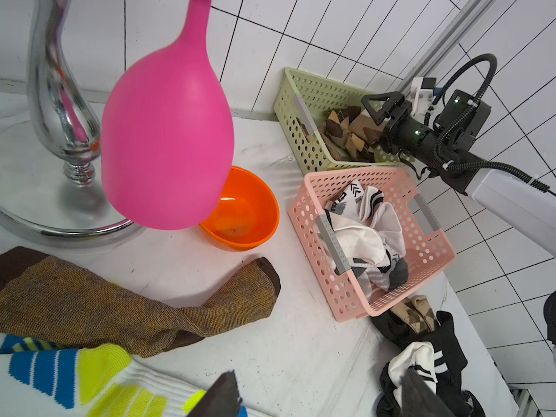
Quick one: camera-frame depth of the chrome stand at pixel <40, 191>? 0.251 m
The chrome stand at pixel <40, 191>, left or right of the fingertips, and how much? left 0.260 m
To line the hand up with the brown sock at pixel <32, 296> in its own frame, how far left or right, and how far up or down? left 0.217 m; down 0.045 m
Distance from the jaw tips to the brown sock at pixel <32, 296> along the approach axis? 0.099 m
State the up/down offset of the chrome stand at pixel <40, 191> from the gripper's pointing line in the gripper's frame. up 0.009 m
